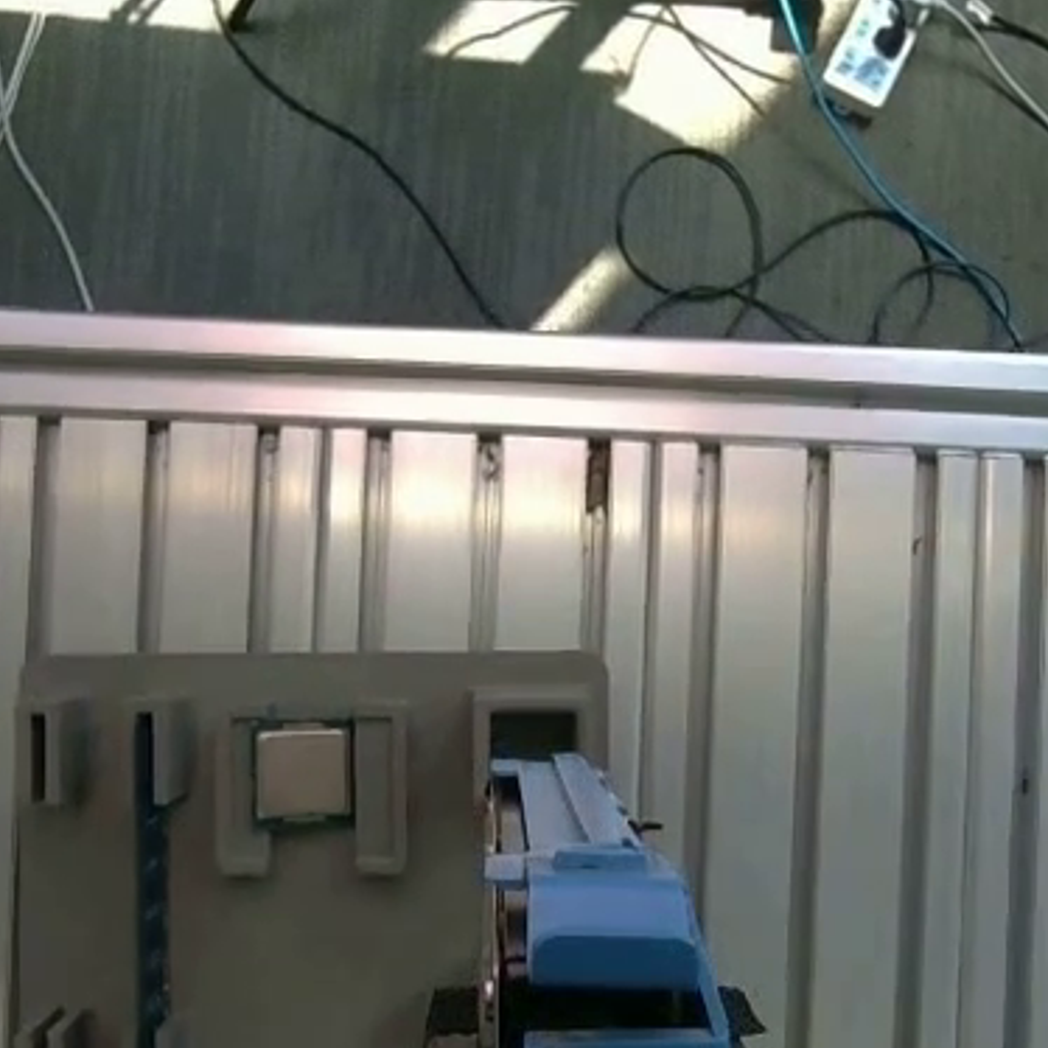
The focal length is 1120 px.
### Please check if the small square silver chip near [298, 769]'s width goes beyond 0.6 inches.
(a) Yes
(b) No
(a)

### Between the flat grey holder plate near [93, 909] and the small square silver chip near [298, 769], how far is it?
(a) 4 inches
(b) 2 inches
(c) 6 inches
(a)

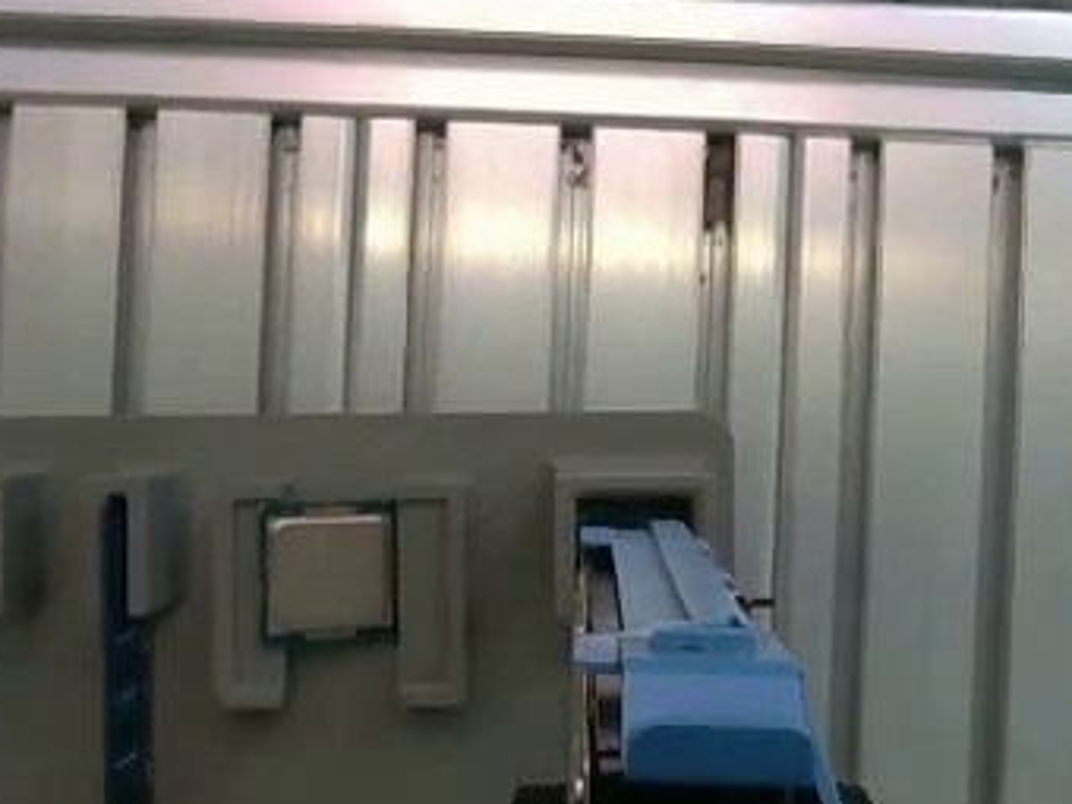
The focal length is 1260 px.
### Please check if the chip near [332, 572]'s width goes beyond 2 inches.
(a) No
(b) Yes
(a)

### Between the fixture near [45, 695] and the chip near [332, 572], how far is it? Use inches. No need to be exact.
3 inches.

